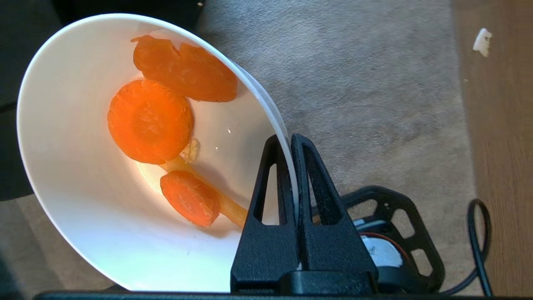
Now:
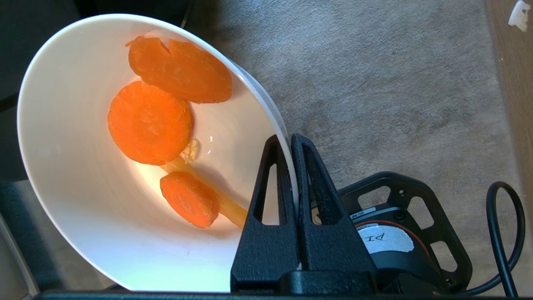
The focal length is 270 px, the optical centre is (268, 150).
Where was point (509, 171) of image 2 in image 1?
[467, 180]
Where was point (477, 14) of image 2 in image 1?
[447, 38]
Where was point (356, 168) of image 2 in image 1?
[334, 177]
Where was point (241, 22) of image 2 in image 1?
[225, 29]
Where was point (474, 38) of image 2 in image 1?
[444, 60]
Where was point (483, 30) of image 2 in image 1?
[452, 53]
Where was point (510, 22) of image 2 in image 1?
[474, 48]
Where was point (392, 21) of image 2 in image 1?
[373, 38]
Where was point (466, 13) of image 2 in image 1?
[438, 36]
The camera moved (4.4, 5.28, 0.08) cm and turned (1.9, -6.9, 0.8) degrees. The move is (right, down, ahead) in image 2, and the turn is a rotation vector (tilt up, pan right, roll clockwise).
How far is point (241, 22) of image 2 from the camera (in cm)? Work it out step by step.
Same point in image 1: (225, 29)
Lens distortion: small
Without the rotation = (225, 29) rotated by (-1.9, 6.9, -0.8) degrees = (257, 41)
Disparity in y = 41 − 22 = 19 px
Pixels from centre = 41 − 150 = -109 px
Depth = (focal length × move down − pixels from centre × move ahead) / disparity = (270 × 5.28 − (-109) × 0.08) / 19 = (1425.6 − (-8.72)) / 19 = 1434.32 / 19 = 75.5 cm
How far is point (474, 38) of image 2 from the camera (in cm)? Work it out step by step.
Same point in image 1: (444, 60)
Lens distortion: small
Without the rotation = (444, 60) rotated by (-1.9, 6.9, -0.8) degrees = (491, 59)
Disparity in y = 59 − 38 = 21 px
Pixels from centre = 59 − 150 = -91 px
Depth = (focal length × move down − pixels from centre × move ahead) / disparity = (270 × 5.28 − (-91) × 0.08) / 21 = (1425.6 − (-7.28)) / 21 = 1432.88 / 21 = 68.2 cm
